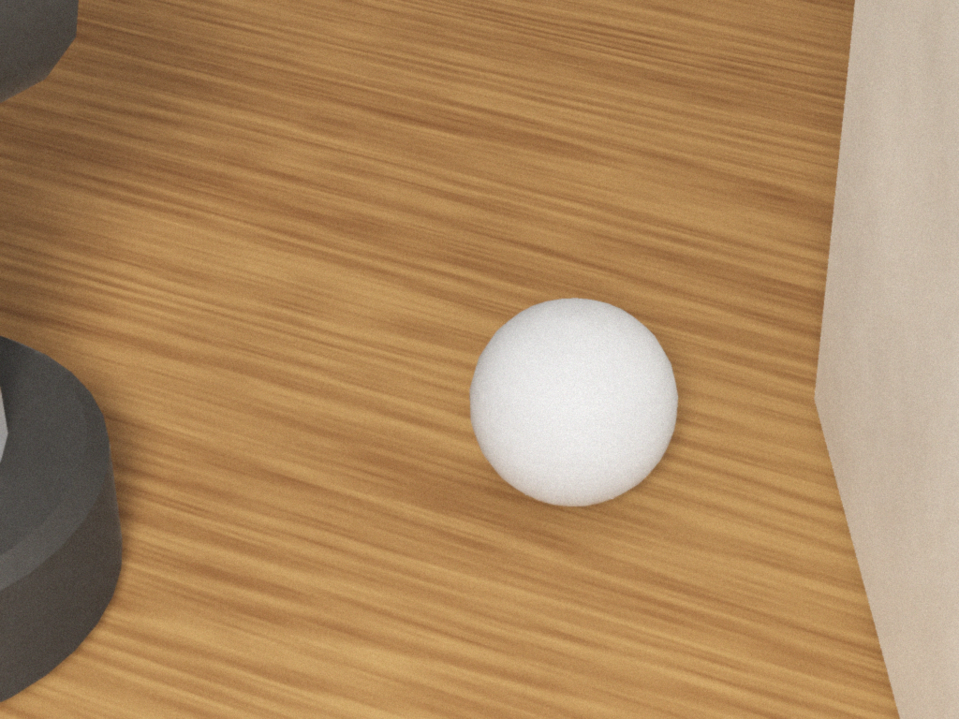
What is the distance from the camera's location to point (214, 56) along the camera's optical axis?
65.8cm

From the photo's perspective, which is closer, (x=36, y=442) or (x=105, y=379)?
(x=36, y=442)

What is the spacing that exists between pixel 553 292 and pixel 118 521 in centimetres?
13.2

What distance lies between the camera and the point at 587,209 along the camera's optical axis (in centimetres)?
59.8

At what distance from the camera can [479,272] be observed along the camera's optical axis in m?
0.576

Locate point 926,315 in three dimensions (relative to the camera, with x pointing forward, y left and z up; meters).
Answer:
(0.421, -0.079, 0.008)

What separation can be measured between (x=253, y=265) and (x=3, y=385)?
4.17 inches

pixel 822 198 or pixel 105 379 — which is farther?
pixel 822 198

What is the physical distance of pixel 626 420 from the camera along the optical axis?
483 mm

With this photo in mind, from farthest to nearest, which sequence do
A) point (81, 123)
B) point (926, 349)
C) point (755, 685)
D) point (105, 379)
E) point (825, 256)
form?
point (81, 123), point (825, 256), point (105, 379), point (755, 685), point (926, 349)

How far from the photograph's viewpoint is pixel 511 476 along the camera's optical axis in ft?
1.618

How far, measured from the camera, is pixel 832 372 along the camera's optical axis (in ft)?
1.678

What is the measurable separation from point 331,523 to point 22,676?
0.077 meters

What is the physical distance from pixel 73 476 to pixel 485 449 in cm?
8.6

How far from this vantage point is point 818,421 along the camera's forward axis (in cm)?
53.1

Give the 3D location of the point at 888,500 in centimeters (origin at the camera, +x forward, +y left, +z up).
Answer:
(45.9, -7.9, -2.7)

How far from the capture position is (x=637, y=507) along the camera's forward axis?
0.508 m
